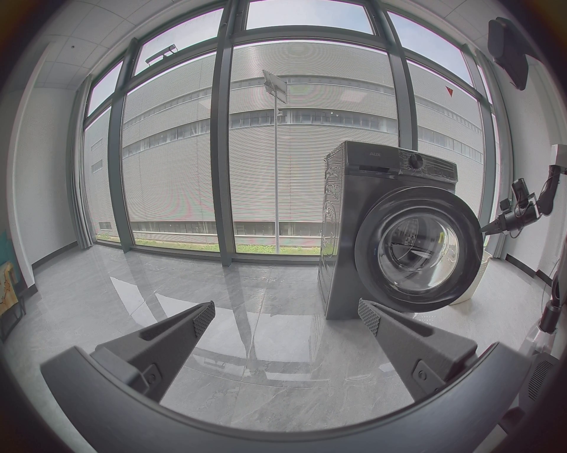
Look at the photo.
> Which has the larger depth value, the spot at pixel (320,352) or the spot at pixel (182,202)? Tell me briefly.
The spot at pixel (182,202) is more distant.
> Which has the larger depth value, the spot at pixel (279,242) or the spot at pixel (240,316)? Tell me briefly.
The spot at pixel (279,242) is more distant.
> Which has the larger depth value, the spot at pixel (412,193) or the spot at pixel (159,199)? Tell me briefly.
The spot at pixel (159,199) is more distant.
> how far away is the spot at pixel (169,223) from the camera in this shot
Tell me briefly.
Looks like 1.33 metres.
